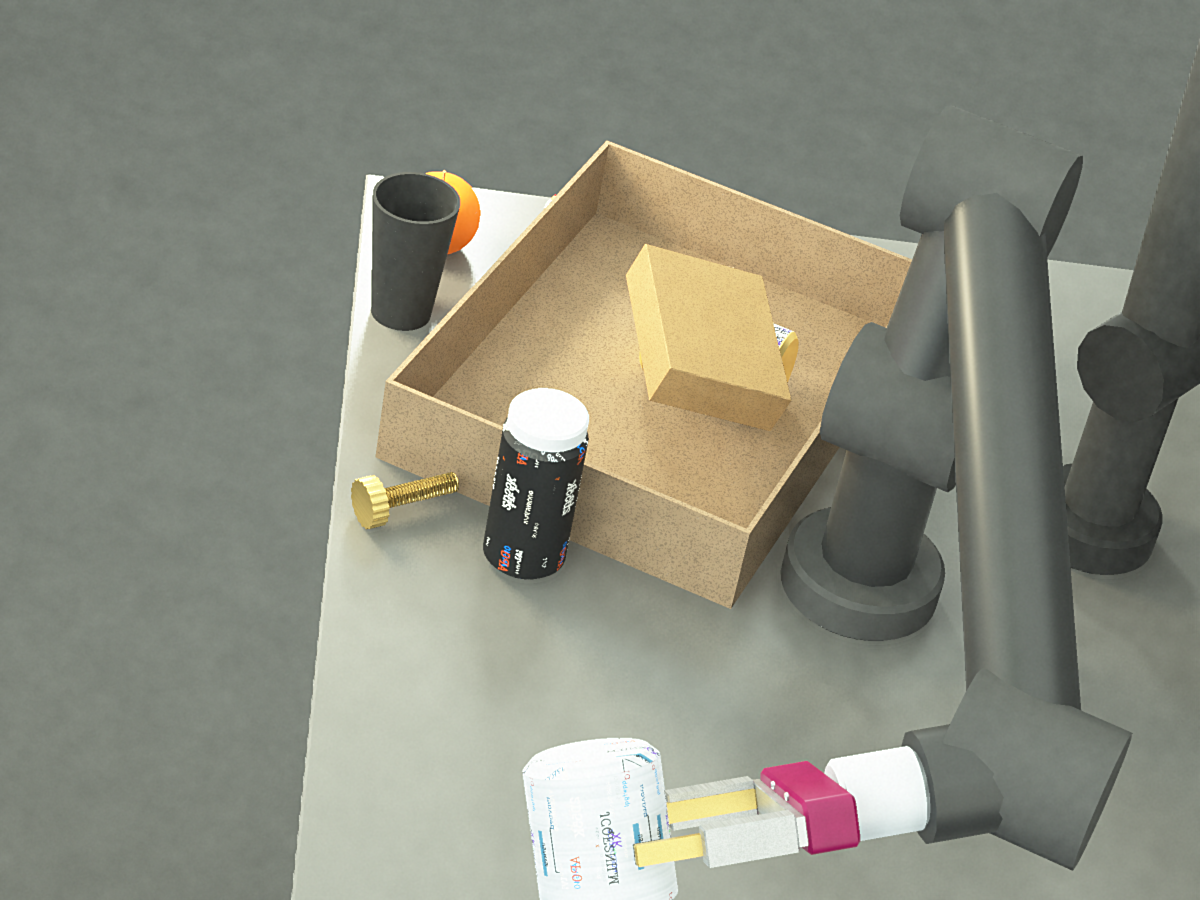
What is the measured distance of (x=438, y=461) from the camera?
2.216m

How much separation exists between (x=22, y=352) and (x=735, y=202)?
1.173 metres

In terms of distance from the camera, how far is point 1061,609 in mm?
1834

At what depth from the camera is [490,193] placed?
2.535 m

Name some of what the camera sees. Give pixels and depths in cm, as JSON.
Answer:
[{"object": "bolt", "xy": [382, 499], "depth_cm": 215.5}, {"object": "jar", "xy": [536, 484], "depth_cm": 209.5}]

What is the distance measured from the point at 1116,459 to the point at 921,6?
84.32 inches

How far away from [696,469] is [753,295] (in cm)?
14.8

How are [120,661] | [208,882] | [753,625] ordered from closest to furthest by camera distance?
1. [753,625]
2. [208,882]
3. [120,661]

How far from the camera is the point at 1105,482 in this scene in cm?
223.2

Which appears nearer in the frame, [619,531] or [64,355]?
[619,531]

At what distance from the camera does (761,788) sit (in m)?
1.802

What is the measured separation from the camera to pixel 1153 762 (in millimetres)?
2113

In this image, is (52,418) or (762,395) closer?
(762,395)

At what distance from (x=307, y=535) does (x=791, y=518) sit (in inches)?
40.46

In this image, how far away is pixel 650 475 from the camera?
2.270 m

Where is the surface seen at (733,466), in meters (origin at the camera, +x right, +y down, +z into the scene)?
(0.105, 0.013, 2.294)

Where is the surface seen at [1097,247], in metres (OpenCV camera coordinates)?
(0.653, -0.266, 3.842)

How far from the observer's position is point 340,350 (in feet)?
11.259
